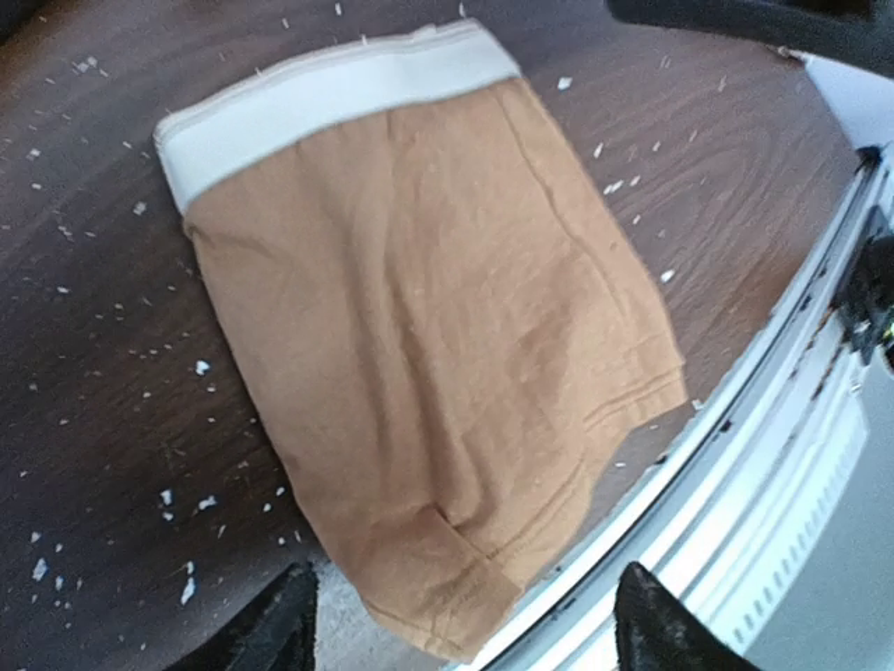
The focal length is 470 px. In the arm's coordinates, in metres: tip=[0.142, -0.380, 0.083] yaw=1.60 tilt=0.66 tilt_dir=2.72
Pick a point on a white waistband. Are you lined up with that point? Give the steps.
White waistband: pixel (321, 90)
Going straight down, the gripper lands at: (408, 527)
Gap right in the picture ≈ -0.039 m
Gap up in the picture ≈ 0.159 m
Picture right, in the arm's axes = (cos(yaw), sin(yaw)) = (cos(1.60), sin(1.60)) = (-0.029, 1.000)
Picture up, in the arm's axes = (-sin(yaw), cos(yaw)) = (-1.000, -0.029)
Move = gap right × picture right + gap up × picture up = -0.039 × (-0.029, 1.000) + 0.159 × (-1.000, -0.029) = (-0.158, -0.044) m
Target = tip + move = (0.142, -0.380) + (-0.158, -0.044) = (-0.016, -0.424) m
Length of the move = √((-0.158)² + (-0.044)²) = 0.164 m
Lined up (within 0.02 m)? 0.164 ≥ 0.02, so no
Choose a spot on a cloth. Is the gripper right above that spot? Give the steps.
Cloth: pixel (442, 315)
Going straight down, the gripper lands at: (408, 527)
Gap right in the picture ≈ 0.012 m
Gap up in the picture ≈ 0.075 m
Picture right, in the arm's axes = (cos(yaw), sin(yaw)) = (cos(1.60), sin(1.60)) = (-0.029, 1.000)
Picture up, in the arm's axes = (-sin(yaw), cos(yaw)) = (-1.000, -0.029)
Move = gap right × picture right + gap up × picture up = 0.012 × (-0.029, 1.000) + 0.075 × (-1.000, -0.029) = (-0.075, 0.010) m
Target = tip + move = (0.142, -0.380) + (-0.075, 0.010) = (0.067, -0.370) m
Length of the move = √((-0.075)² + 0.010²) = 0.076 m
Lined up (within 0.02 m)? 0.076 ≥ 0.02, so no
